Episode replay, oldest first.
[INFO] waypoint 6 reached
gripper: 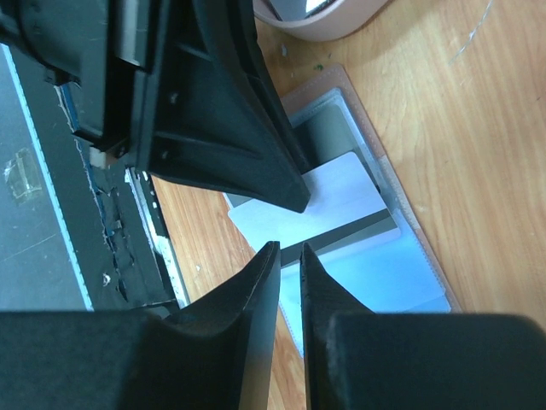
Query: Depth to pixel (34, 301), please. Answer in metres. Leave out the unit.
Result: 0.402
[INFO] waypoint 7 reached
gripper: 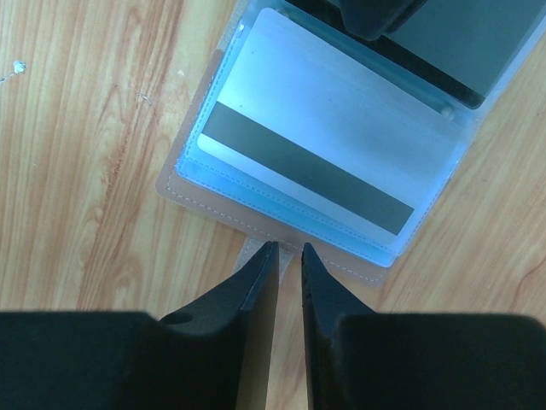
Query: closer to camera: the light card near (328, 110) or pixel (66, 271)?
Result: light card near (328, 110)
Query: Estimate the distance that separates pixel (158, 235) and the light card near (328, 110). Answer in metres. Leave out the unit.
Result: 0.088
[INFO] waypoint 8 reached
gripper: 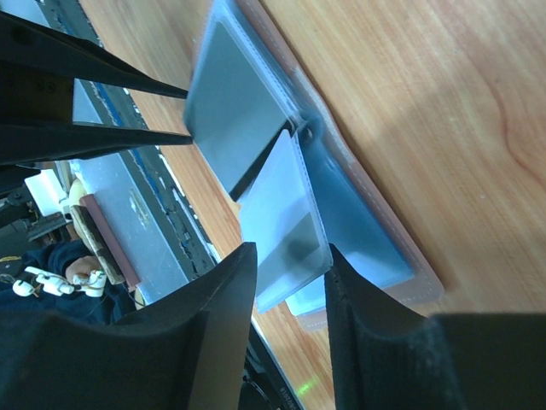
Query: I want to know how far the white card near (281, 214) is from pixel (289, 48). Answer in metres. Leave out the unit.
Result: 0.066
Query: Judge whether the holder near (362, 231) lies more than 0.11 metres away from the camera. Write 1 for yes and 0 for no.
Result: 1
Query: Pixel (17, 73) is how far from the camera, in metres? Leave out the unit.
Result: 0.180
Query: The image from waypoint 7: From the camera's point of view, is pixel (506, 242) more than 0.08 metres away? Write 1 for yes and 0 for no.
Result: 1
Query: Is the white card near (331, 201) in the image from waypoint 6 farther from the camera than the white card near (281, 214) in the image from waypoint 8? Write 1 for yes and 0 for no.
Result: 1
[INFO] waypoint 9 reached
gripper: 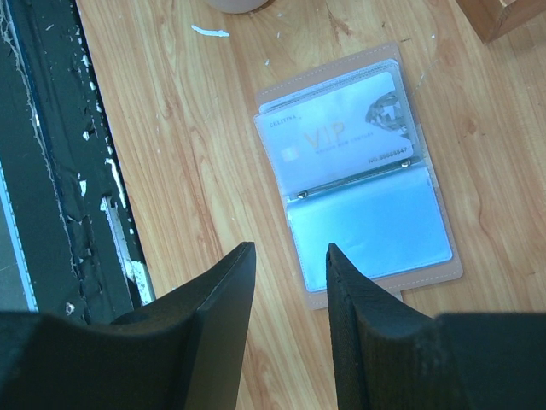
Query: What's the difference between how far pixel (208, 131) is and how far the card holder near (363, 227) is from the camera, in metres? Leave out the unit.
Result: 0.051
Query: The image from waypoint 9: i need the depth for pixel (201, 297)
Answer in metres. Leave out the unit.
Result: 0.090
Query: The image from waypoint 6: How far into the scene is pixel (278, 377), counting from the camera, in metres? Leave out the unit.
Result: 0.257
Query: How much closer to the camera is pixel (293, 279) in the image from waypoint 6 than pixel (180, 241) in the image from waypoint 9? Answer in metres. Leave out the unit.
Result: 0.068
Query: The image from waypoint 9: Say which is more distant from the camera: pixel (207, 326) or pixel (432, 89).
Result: pixel (432, 89)
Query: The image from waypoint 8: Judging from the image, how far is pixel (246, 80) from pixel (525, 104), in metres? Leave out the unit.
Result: 0.103
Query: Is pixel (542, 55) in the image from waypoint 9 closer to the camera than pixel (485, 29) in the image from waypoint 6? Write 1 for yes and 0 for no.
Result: 0
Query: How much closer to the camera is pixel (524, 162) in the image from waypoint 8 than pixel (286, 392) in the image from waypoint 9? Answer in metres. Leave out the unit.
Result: 0.178
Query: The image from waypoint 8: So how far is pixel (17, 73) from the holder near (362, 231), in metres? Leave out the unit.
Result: 0.175
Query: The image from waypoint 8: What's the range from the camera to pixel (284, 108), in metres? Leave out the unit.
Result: 0.141
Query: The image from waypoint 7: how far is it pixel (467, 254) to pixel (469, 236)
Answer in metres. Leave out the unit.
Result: 0.009
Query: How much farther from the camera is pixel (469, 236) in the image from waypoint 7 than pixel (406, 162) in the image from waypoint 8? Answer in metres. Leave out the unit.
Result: 0.038
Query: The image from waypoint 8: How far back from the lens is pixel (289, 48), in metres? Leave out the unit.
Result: 0.142
